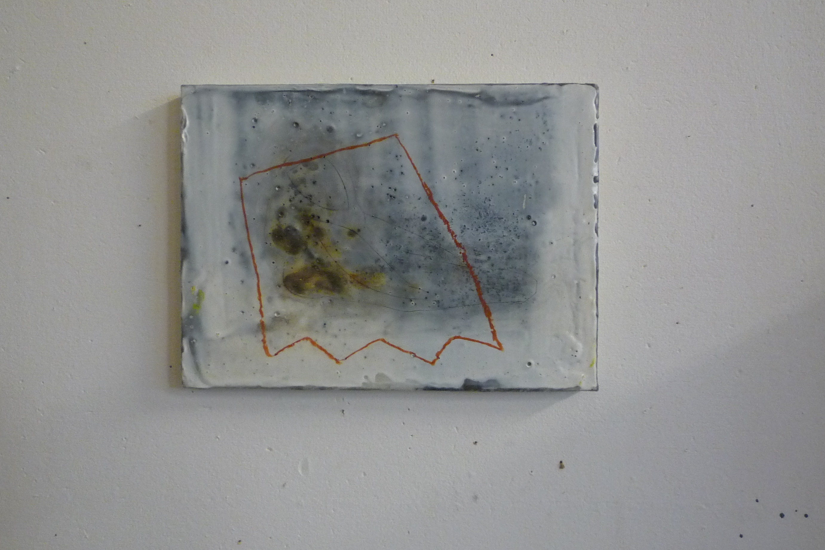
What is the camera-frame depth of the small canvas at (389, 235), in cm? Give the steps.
Opposite edges: (180, 243), (596, 240)
Real size across the line of sight: about 24.0 cm
Size in pixels = sqrt((596 - 180)^2 + (243 - 240)^2) = 416 px
Focal length: about 790 px
Distance = focal length * real size / size in pixels = 790 * 24.0 / 416 = 45.6 cm
